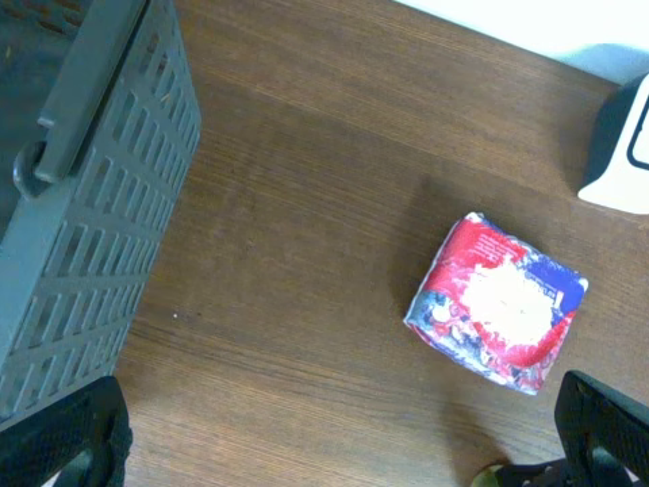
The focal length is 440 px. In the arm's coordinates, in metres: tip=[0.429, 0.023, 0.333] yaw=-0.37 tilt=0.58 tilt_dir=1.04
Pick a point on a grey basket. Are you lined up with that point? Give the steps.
Grey basket: pixel (56, 108)
Spot straight below the gripper: (309, 317)
Error right in the picture ≈ -0.104 m
Error up in the picture ≈ 0.093 m
Picture right, in the arm's axes = (cos(yaw), sin(yaw)) = (cos(-0.37), sin(-0.37)) = (0.932, -0.362)
Picture up, in the arm's axes = (-sin(yaw), cos(yaw)) = (0.362, 0.932)
Move = error right · picture right + error up · picture up = -0.104 · (0.932, -0.362) + 0.093 · (0.362, 0.932) = (-0.063, 0.124) m
Target = tip + move = (0.429, 0.023) + (-0.063, 0.124) = (0.366, 0.147) m
Length of the move = √((-0.063)² + 0.124²) = 0.139 m
Lined up (within 0.02 m)? 0.139 ≥ 0.02, so no
